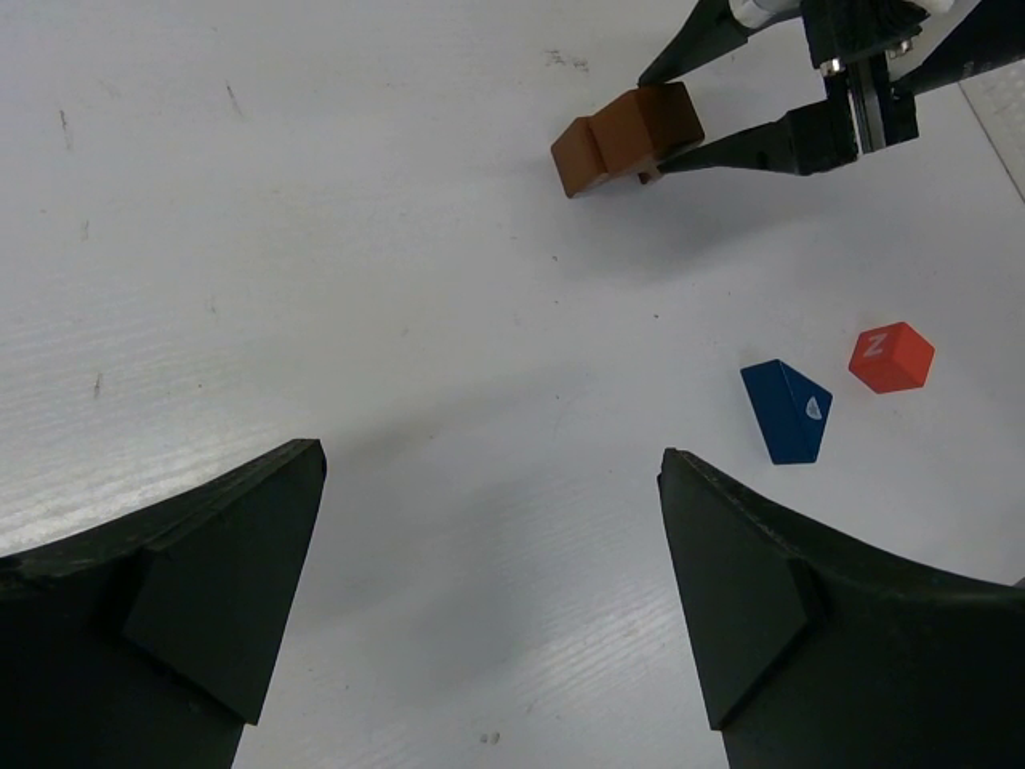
how long is the blue wedge actually, not in the image
I need it in mm. Return JSON.
Answer: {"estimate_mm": 56}
With the gripper opened to 92 mm, will the blue wedge fit between the fingers? Return JSON.
Answer: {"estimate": true}
Checking: how far is the blue wedge at pixel (x=783, y=409) from the red cube at pixel (x=891, y=356)? I need it in mm. Return JSON.
Answer: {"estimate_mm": 84}
